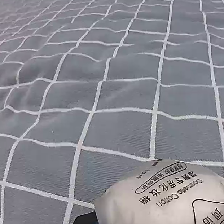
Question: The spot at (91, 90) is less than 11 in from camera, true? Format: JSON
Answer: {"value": true}

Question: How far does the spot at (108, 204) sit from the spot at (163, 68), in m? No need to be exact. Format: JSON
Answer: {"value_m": 0.14}

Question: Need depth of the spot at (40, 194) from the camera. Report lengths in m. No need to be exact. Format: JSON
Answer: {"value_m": 0.12}

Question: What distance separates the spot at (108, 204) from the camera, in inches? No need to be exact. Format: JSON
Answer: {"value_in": 4}

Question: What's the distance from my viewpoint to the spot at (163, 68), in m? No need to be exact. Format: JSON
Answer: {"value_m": 0.20}

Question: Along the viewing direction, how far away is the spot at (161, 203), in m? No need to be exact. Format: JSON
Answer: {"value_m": 0.08}

